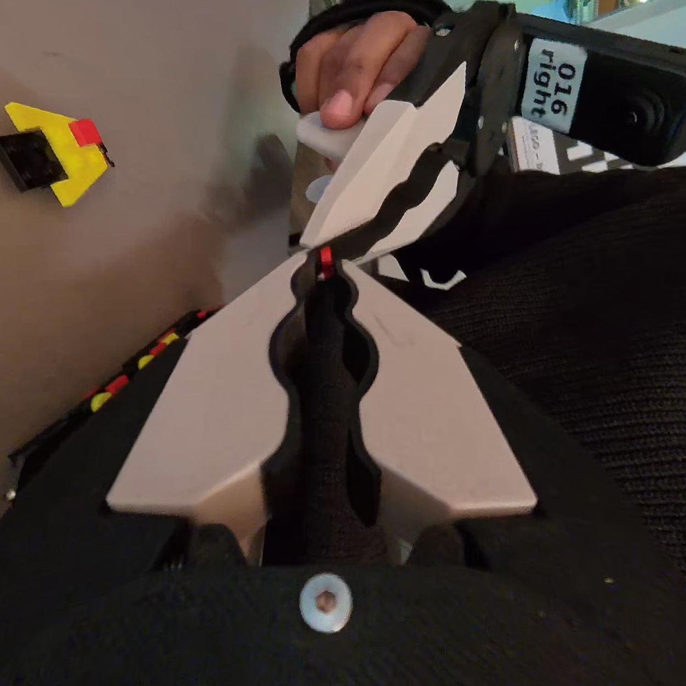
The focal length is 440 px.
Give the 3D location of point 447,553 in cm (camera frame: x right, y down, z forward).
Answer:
(1.4, 2.7, 6.1)

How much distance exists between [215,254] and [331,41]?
123 millimetres

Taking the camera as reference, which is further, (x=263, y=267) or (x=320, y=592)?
(x=263, y=267)

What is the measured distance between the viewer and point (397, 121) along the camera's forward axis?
5.86 inches

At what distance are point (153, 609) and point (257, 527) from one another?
0.02 meters

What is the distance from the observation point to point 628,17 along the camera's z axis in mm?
2516

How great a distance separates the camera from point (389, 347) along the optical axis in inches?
3.76

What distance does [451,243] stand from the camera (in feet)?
1.36

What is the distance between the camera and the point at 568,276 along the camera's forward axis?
297mm

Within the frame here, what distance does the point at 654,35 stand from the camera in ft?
8.31

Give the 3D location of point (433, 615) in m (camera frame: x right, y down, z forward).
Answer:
(0.010, 0.030, 0.053)

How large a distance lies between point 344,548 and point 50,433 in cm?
14.2

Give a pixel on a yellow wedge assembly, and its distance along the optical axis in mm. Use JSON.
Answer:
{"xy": [58, 156], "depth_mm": 135}

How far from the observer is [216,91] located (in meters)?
0.26

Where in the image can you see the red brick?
(324, 264)

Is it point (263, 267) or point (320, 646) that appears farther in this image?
point (263, 267)

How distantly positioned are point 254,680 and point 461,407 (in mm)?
51

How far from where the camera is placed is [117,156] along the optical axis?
17.6 centimetres
